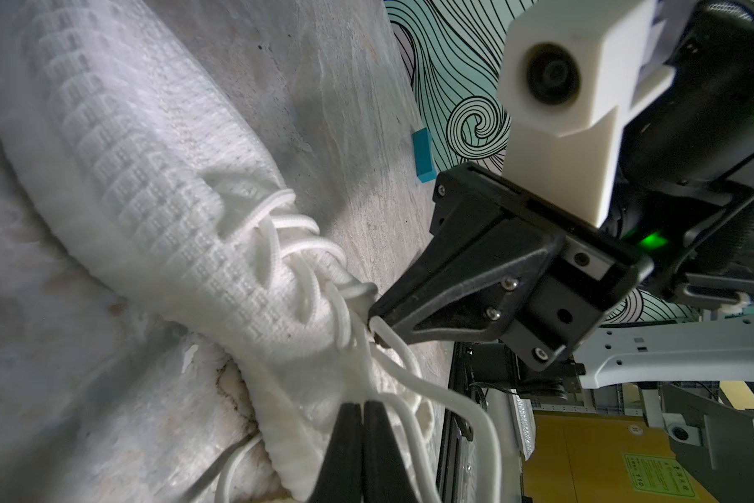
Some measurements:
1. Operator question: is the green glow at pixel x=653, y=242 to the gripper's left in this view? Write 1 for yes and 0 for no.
0
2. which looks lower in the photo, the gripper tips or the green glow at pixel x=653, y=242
The gripper tips are lower in the photo.
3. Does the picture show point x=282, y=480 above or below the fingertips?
In the picture, point x=282, y=480 is below the fingertips.
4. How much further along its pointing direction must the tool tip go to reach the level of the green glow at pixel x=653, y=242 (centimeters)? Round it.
That'd be 11 cm.
